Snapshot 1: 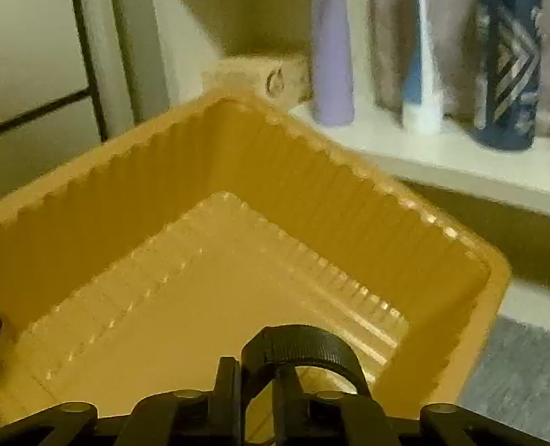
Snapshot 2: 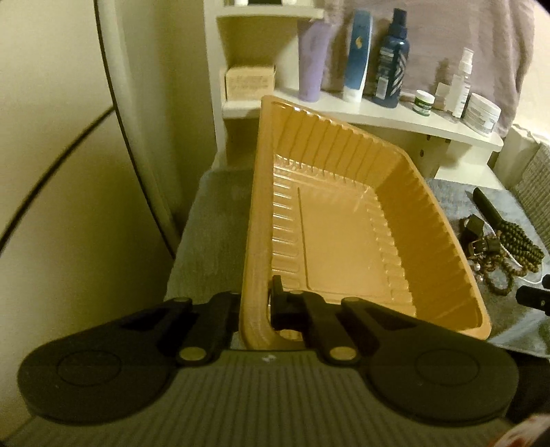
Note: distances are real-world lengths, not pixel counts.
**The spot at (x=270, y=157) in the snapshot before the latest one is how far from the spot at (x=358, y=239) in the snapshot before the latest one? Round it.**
8 cm.

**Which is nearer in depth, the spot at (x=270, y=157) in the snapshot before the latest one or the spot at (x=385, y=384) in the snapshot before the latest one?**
The spot at (x=385, y=384) in the snapshot before the latest one.

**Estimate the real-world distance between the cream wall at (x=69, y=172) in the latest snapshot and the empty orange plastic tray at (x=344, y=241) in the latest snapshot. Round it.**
35 cm.

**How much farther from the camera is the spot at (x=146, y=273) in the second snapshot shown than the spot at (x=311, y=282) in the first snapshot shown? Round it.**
15 cm.

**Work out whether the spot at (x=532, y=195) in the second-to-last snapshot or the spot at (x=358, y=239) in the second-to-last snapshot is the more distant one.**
The spot at (x=358, y=239) in the second-to-last snapshot.

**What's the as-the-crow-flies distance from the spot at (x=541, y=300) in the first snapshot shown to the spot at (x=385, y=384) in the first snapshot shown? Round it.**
14 cm.

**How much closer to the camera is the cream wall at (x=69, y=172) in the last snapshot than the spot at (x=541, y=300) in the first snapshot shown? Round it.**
7 cm.

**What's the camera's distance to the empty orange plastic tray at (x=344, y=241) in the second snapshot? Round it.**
27 cm.

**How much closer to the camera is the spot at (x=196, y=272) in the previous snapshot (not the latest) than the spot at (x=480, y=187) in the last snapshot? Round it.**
7 cm.

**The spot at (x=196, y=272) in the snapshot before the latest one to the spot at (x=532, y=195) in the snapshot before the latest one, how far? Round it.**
20 cm.

